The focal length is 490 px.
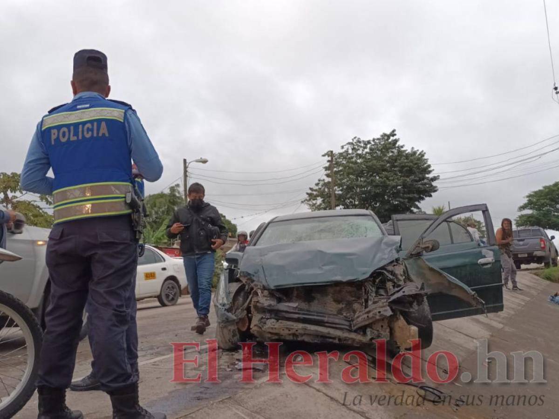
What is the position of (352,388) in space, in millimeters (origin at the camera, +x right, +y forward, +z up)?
(529, 3521, -1288)

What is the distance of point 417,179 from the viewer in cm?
3067

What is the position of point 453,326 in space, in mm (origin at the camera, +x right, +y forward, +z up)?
(2546, 7145, -1707)

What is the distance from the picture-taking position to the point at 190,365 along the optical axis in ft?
12.9

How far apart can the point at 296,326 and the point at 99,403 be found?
1533 millimetres

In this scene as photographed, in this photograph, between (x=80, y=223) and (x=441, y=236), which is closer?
(x=80, y=223)

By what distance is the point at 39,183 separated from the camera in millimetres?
2605

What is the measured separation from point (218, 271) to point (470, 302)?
1160cm

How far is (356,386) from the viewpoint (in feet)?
11.7

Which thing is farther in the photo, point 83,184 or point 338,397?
point 338,397

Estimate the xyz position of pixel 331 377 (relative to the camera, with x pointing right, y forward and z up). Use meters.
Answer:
(0.39, 3.62, -1.25)

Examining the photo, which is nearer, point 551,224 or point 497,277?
point 497,277

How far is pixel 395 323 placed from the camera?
12.6 ft

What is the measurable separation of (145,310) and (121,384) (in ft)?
26.4

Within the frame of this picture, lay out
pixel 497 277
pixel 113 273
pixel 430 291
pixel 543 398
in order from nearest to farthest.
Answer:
pixel 113 273, pixel 430 291, pixel 543 398, pixel 497 277

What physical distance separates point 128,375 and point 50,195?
1.05m

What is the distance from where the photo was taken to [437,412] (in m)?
3.56

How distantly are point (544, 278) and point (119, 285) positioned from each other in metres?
17.7

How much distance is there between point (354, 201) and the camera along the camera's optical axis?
3203 centimetres

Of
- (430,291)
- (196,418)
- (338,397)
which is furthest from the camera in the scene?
(430,291)

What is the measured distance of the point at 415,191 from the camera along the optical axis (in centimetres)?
3064

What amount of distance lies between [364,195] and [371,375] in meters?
28.3

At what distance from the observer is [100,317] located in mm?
2289
